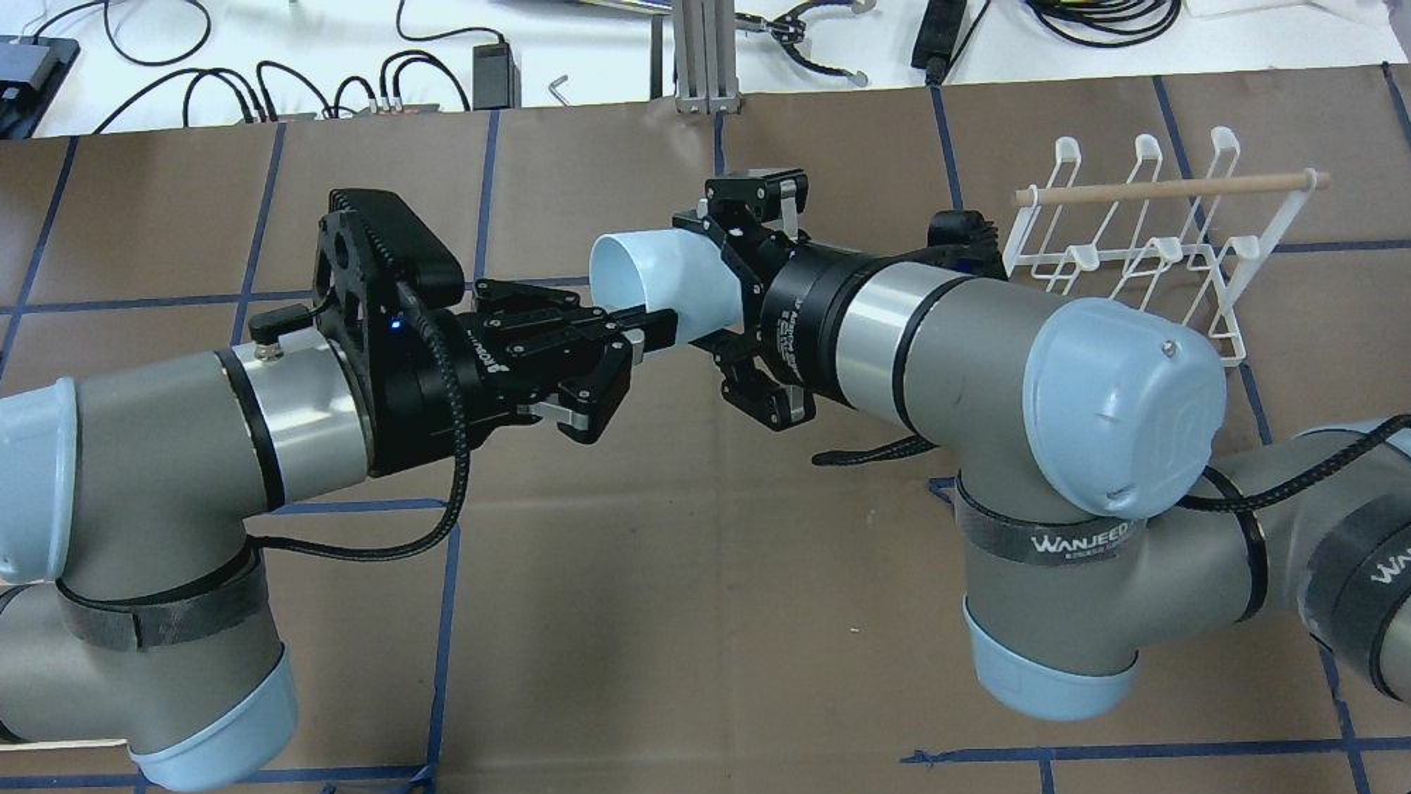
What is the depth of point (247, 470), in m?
0.418
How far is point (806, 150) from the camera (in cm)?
104.4
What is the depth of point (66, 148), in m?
1.105
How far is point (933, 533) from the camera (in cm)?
86.0
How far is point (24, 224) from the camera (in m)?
1.069
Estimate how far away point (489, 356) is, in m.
0.495
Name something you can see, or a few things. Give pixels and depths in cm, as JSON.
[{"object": "aluminium frame post", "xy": [704, 62], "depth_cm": 100.6}, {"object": "black power strip", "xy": [938, 28], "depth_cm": 120.2}, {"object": "black power adapter", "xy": [495, 78], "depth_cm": 120.5}]
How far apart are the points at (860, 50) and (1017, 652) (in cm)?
99.8
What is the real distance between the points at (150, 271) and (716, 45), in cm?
63.2
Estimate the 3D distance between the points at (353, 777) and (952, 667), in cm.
49.6
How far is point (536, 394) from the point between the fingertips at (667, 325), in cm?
11.1
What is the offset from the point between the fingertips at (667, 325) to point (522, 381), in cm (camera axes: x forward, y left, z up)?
-7.7, 6.8, -4.2
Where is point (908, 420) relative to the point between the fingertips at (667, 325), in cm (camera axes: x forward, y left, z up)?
-12.5, -11.1, -6.5
